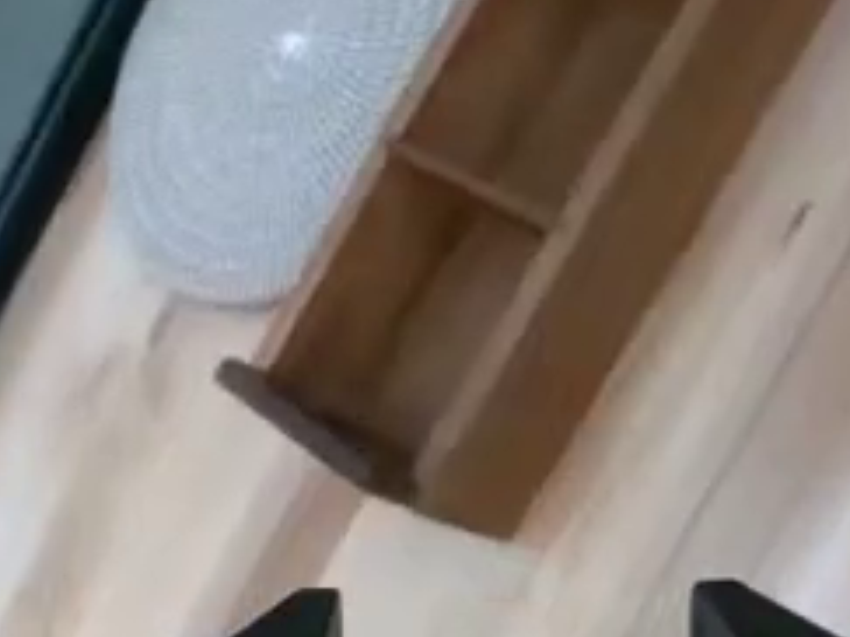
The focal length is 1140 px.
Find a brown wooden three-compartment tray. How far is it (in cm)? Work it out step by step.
Location: (369, 379)
Edge pixels: (451, 18), (718, 192)
Span in the image = √((718 − 451)² + (192 − 18)²) = 319 px
True span ≈ 9.0 cm
Depth = focal length × true span / span in the image = 1140 × 9.0 / 319 = 32.2 cm
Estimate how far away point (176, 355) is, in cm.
42.9
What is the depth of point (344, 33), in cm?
40.4
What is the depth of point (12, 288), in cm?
49.7
